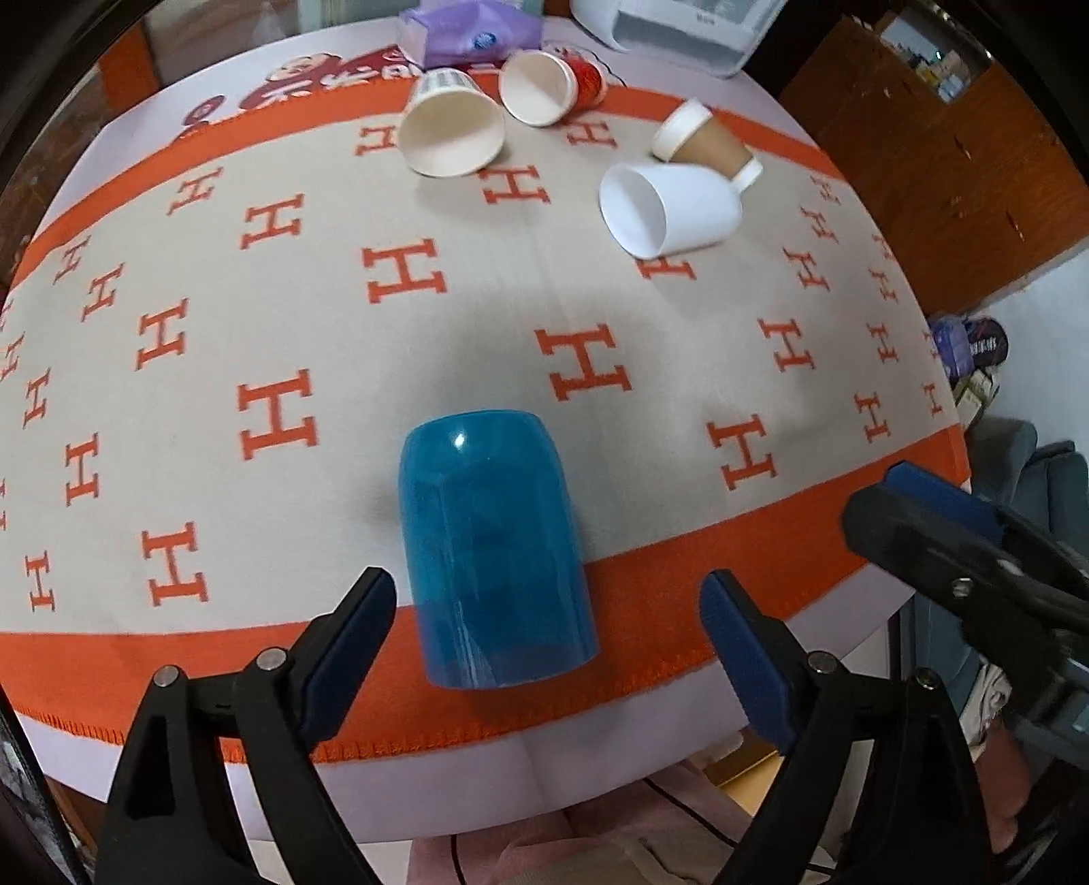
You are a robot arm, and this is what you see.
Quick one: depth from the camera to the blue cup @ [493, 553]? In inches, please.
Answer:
Depth: 5.7 in.
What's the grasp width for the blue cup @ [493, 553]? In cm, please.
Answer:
I'd estimate 6.9 cm.
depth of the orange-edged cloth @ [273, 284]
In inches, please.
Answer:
About 8.0 in.
